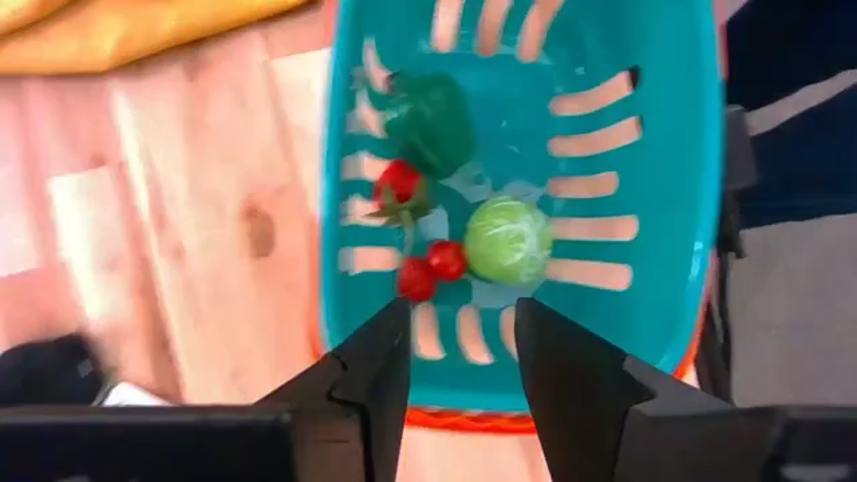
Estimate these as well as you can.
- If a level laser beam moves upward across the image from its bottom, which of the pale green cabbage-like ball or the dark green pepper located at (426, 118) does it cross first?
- the pale green cabbage-like ball
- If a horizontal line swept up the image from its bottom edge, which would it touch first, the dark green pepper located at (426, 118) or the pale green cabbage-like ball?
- the pale green cabbage-like ball
